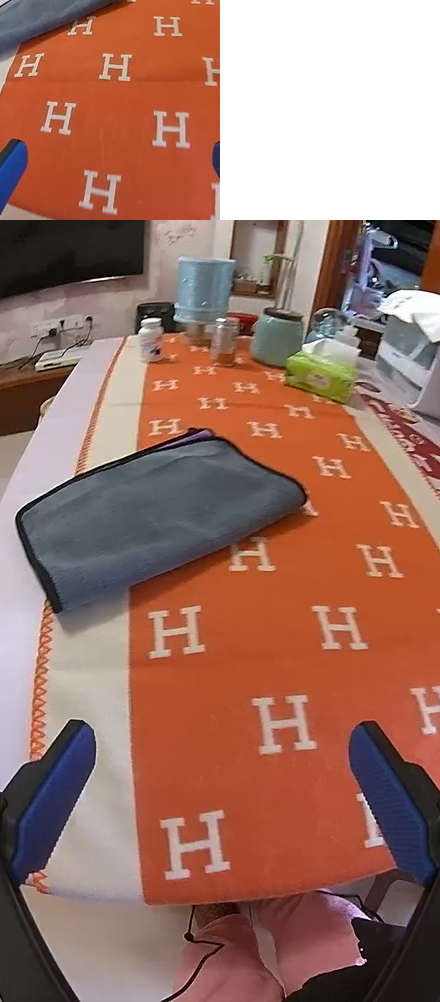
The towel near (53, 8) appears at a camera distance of 388 mm.
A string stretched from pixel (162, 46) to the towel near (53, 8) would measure 227 mm.
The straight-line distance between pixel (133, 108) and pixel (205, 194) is 140 mm.
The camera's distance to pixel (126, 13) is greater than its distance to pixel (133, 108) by 78 mm.
